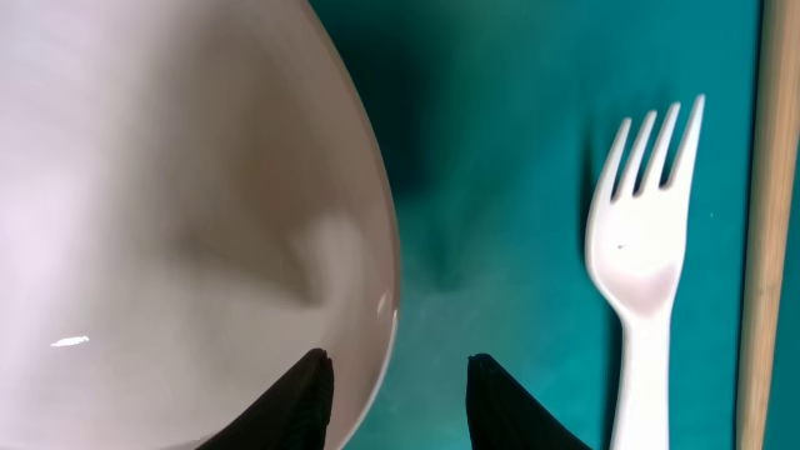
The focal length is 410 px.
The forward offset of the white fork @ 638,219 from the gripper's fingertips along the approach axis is 1.8 cm.
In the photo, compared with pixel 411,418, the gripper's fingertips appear higher.
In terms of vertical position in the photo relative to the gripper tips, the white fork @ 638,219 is further up.
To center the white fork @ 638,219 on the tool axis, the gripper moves 5.8 cm right and 3.1 cm up.
